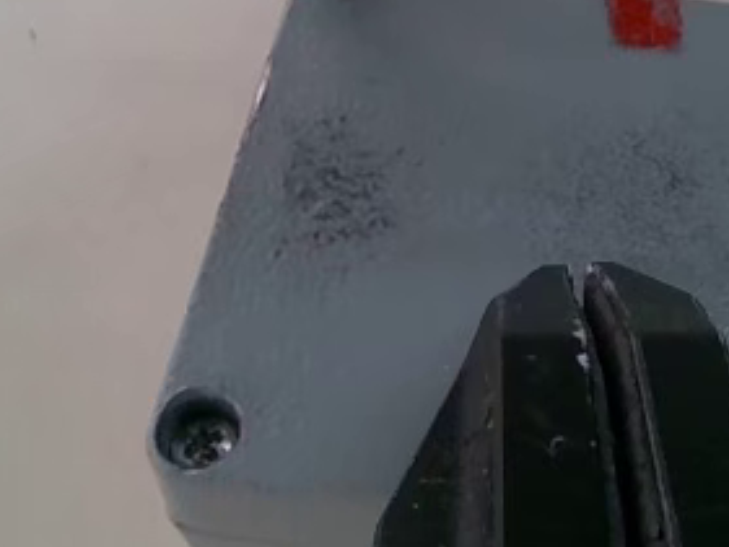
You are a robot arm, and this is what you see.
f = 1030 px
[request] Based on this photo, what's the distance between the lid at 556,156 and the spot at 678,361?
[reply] approximately 1.5 inches
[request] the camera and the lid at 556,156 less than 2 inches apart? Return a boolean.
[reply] false
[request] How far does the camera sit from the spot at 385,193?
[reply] approximately 4.2 inches
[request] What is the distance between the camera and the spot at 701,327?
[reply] approximately 3.4 inches
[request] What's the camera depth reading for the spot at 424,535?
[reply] approximately 2.7 inches
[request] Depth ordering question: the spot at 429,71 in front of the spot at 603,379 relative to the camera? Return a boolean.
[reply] false
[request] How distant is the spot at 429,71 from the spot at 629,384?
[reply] approximately 2.0 inches
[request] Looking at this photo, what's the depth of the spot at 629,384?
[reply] approximately 3.0 inches
